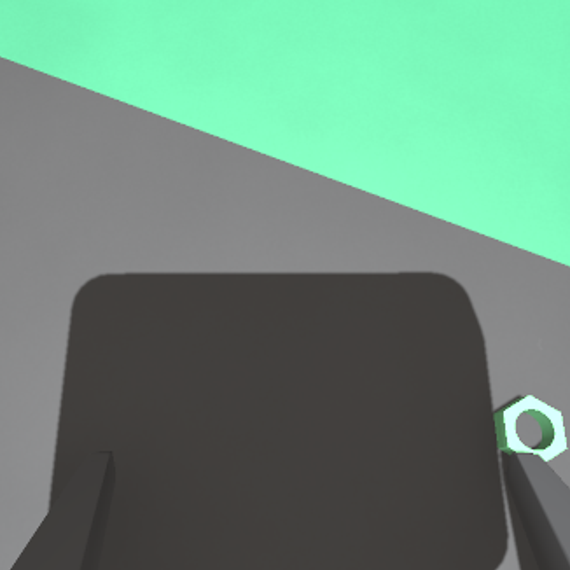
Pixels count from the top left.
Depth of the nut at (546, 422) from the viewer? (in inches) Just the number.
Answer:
4.5
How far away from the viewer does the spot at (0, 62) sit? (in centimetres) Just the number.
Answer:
13.4
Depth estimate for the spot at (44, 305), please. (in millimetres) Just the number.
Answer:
119
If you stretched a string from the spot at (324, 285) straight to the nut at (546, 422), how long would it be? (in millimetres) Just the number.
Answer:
44
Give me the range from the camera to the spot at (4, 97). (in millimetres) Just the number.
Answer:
131
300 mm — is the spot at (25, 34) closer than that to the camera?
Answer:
yes
